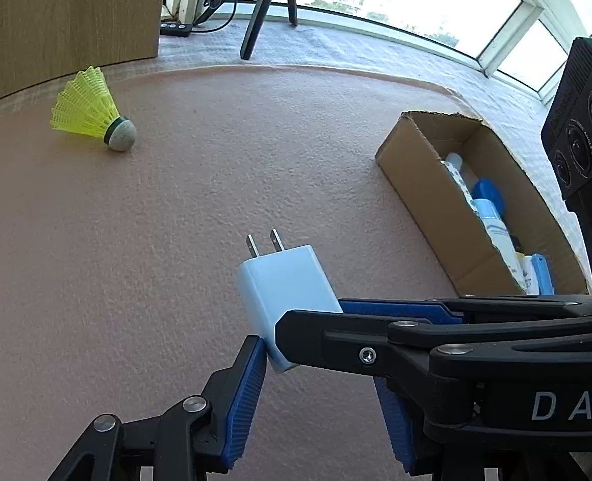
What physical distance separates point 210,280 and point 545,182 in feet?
2.221

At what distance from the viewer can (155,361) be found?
158 mm

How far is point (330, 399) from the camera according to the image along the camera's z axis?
175 millimetres

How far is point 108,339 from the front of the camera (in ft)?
0.509

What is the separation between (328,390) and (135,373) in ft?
0.384

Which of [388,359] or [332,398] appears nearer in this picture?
[388,359]

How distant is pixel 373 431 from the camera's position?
17.0 centimetres

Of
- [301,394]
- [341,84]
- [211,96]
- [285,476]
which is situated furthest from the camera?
[341,84]

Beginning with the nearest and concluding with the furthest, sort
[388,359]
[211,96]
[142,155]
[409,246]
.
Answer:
[388,359], [142,155], [409,246], [211,96]

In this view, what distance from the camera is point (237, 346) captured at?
17.8 cm

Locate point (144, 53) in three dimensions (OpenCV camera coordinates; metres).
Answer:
(-0.187, -0.227, 0.298)

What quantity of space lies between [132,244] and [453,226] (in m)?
0.253

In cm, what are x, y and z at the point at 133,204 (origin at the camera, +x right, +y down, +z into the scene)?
(-11.8, -2.7, 20.5)

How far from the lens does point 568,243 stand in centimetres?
27.1

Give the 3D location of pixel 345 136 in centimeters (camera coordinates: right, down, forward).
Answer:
(5.1, -11.1, 31.7)

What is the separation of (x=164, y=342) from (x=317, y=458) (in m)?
0.114

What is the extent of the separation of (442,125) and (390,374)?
322mm

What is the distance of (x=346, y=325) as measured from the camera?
96mm

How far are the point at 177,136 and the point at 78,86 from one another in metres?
0.103

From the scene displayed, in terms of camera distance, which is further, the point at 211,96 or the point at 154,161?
the point at 211,96

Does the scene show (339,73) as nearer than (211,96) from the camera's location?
No

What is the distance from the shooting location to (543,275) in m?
0.271

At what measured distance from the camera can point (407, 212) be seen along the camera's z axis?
0.934 ft
